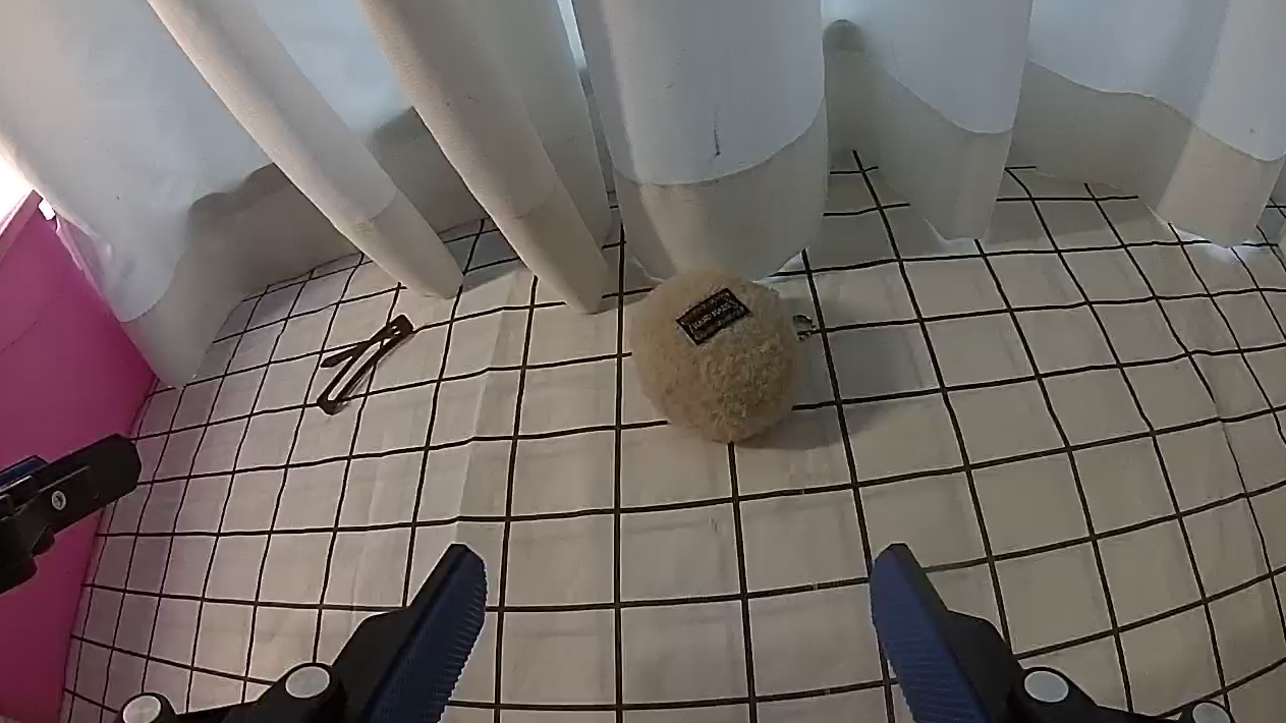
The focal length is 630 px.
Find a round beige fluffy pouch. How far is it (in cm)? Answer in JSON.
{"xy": [712, 341], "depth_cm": 23.6}
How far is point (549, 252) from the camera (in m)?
0.274
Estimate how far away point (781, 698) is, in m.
0.198
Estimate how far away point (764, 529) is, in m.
0.235
